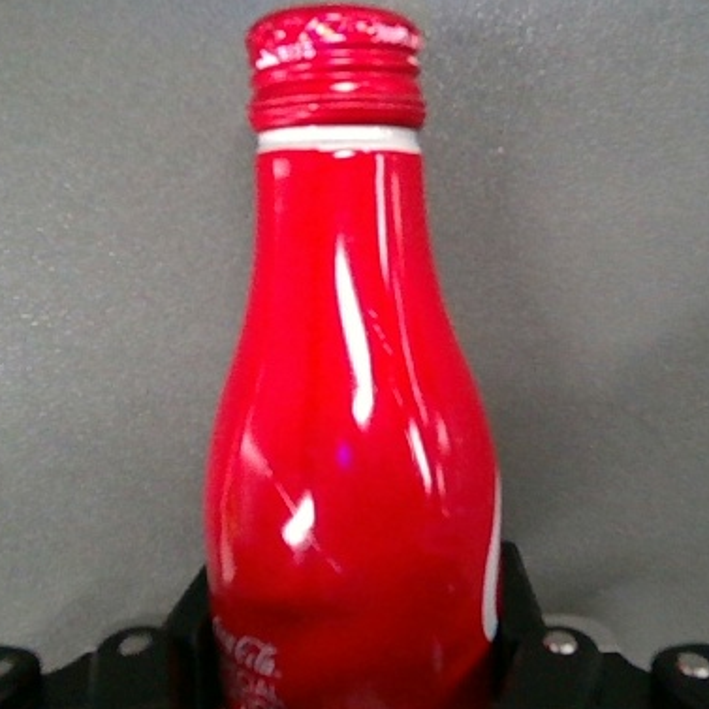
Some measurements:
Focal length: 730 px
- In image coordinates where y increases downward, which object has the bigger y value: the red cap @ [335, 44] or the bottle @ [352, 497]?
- the bottle
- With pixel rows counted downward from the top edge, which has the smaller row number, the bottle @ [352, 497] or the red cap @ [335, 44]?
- the red cap
